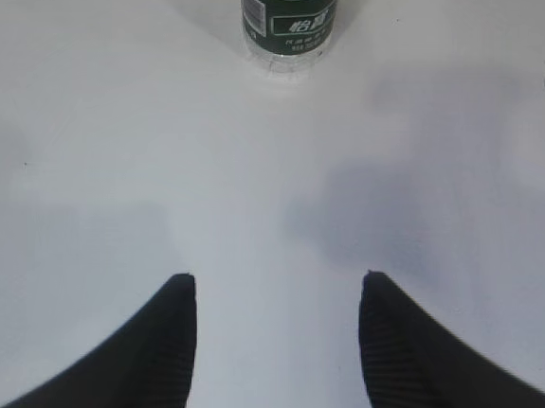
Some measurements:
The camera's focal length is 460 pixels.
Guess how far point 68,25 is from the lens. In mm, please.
331 millimetres
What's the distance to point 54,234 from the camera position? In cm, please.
29.5 centimetres
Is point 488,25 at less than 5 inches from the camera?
no
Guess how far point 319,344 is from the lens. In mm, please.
280 millimetres
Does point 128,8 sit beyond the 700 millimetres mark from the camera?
no
